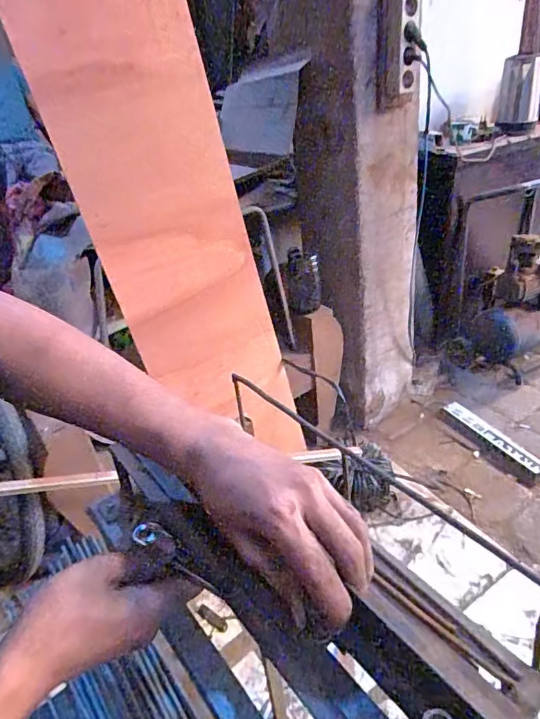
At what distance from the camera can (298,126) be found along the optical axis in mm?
1259

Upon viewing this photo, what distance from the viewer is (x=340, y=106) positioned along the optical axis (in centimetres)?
113.0

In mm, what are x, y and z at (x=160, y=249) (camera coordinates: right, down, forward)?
(-237, -241, 1060)

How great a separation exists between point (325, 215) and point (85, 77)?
64.5 centimetres

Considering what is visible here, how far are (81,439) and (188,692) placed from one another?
2.054ft

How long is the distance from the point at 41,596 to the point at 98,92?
0.90 metres

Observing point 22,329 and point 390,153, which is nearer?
point 22,329

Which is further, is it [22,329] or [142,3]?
[142,3]

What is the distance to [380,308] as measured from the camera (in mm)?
1417

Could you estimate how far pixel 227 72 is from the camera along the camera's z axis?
52.42 inches

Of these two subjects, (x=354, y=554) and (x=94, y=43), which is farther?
(x=94, y=43)

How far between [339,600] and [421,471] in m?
1.24

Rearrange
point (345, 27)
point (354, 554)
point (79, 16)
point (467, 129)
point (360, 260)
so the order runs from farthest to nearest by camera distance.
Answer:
point (467, 129), point (360, 260), point (345, 27), point (79, 16), point (354, 554)

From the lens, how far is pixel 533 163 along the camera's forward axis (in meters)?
1.64

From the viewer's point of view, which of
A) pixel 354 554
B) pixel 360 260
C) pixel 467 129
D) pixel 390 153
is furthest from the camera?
pixel 467 129

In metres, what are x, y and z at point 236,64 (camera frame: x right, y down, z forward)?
(-0.088, -0.793, 1.288)

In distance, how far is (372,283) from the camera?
1379 millimetres

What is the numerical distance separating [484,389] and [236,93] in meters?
1.28

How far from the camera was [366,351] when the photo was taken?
57.14 inches

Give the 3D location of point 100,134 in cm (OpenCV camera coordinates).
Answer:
(-32.5, -43.4, 93.7)

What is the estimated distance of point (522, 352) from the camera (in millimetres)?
1750

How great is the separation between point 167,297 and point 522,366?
1.35 metres

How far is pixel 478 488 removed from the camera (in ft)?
4.34
